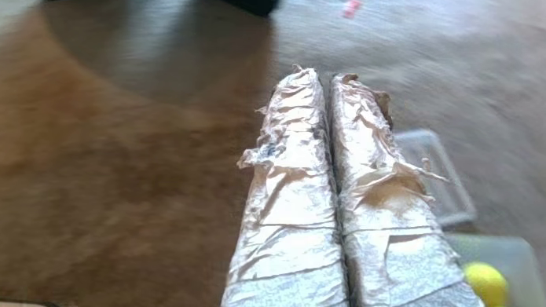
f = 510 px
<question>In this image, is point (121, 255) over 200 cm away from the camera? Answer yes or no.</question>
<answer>No.</answer>
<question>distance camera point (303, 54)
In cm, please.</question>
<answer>106.3 cm, roughly.</answer>
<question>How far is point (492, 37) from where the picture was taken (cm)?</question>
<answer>Maybe 110.9 cm.</answer>
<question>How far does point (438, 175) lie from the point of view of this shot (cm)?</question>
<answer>Approximately 87.6 cm.</answer>
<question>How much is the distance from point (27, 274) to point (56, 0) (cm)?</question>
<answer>Close to 68.3 cm.</answer>
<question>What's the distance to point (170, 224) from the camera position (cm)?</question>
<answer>Point (170, 224) sits about 82.3 cm away.</answer>
